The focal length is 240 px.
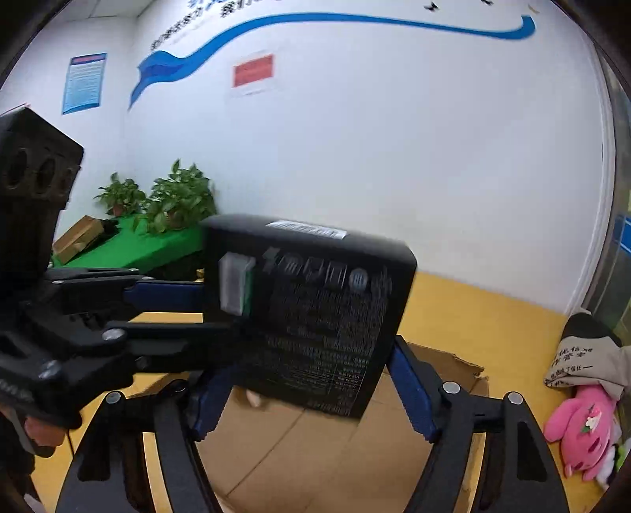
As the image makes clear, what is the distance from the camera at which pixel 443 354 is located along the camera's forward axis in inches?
13.41

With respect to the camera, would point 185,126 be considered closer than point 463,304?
No

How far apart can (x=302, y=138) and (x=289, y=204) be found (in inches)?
10.56

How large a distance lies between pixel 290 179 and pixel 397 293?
87.2cm

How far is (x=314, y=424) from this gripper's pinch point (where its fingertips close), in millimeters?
268

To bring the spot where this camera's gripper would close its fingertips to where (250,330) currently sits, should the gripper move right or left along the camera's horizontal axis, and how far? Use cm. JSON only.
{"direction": "left", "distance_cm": 3.3}

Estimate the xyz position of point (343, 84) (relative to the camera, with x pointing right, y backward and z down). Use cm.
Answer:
(10.4, -62.3, -62.0)

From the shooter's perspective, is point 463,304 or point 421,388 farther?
point 463,304

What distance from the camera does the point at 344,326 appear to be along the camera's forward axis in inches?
4.24

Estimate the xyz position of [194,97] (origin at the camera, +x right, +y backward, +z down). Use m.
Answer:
(-0.618, -0.920, -0.918)

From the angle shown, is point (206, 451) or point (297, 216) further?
point (297, 216)

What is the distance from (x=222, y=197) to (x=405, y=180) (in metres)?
0.85

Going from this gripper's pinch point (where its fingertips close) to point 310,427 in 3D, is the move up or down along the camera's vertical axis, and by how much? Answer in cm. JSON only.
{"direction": "down", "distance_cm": 19.6}

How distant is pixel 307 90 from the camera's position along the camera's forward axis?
687 millimetres

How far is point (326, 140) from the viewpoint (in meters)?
0.75

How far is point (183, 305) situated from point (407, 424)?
35.6 centimetres

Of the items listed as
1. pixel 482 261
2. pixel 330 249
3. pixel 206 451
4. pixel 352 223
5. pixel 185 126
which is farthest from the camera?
pixel 185 126

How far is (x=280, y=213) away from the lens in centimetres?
96.9

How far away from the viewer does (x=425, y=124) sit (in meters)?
0.57

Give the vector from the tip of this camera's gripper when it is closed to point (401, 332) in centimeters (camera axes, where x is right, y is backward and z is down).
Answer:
(20.1, -38.4, 10.0)

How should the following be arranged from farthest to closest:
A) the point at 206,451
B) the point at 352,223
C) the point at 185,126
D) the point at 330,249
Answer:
1. the point at 185,126
2. the point at 352,223
3. the point at 206,451
4. the point at 330,249

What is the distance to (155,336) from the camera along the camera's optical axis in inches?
3.19

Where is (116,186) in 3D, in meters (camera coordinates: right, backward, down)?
(-1.642, -1.450, -0.717)

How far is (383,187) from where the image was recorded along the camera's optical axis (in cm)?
72.6

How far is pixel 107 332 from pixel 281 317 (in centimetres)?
8.0

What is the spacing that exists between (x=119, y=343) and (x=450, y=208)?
0.79 m

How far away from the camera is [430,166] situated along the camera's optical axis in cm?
62.3
